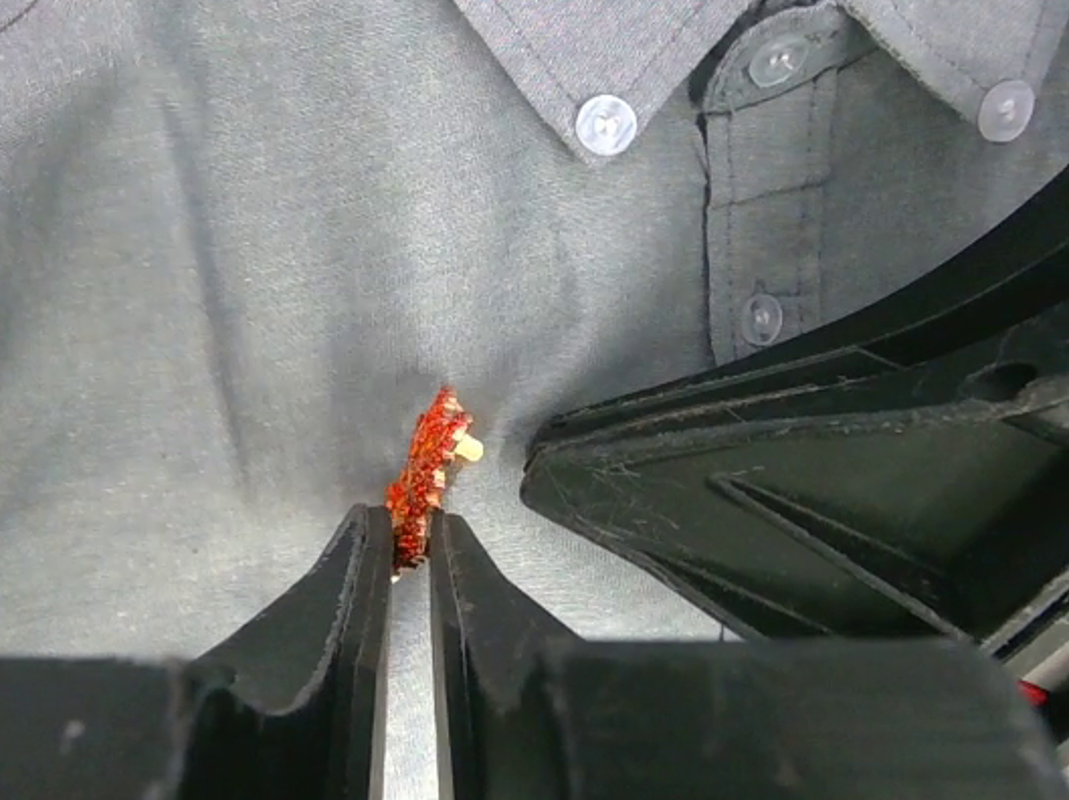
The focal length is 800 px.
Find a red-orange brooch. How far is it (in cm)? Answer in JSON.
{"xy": [439, 441], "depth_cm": 16.0}
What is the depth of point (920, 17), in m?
0.150
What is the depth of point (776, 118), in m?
0.170
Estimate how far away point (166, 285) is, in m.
0.160
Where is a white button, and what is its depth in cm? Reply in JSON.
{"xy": [607, 120], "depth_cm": 15.2}
